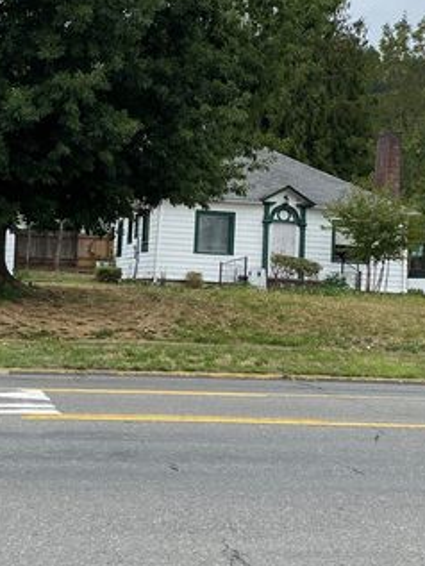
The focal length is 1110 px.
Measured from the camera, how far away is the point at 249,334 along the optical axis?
19.7 metres

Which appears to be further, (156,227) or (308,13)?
(156,227)

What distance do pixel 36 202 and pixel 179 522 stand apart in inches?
539

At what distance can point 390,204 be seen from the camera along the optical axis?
33.5 m

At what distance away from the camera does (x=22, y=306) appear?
2018 centimetres

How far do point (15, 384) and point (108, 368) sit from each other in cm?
212

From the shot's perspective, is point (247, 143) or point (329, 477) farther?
point (247, 143)

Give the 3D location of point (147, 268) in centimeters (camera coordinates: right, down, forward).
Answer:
(-217, -48, 3677)

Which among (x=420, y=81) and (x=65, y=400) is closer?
(x=65, y=400)

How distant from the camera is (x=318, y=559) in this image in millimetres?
6098

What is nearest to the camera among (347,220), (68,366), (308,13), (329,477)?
(329,477)

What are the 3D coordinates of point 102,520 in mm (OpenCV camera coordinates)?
(-656, 1410, 6710)

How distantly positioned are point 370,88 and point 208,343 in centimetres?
4940

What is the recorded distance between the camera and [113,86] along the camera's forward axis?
19.0 m

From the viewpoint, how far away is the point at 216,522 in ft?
22.3

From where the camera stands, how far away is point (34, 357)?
15.5 meters

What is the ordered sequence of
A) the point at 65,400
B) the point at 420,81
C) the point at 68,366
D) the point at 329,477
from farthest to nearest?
1. the point at 420,81
2. the point at 68,366
3. the point at 65,400
4. the point at 329,477

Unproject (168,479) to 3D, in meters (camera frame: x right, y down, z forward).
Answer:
(-0.31, 1.38, 7.93)

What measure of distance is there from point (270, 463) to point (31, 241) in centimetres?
3569

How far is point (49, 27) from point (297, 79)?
1043 centimetres

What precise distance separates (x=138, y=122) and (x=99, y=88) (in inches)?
35.9

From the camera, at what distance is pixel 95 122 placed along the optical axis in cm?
1772

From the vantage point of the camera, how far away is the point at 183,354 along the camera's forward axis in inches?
671
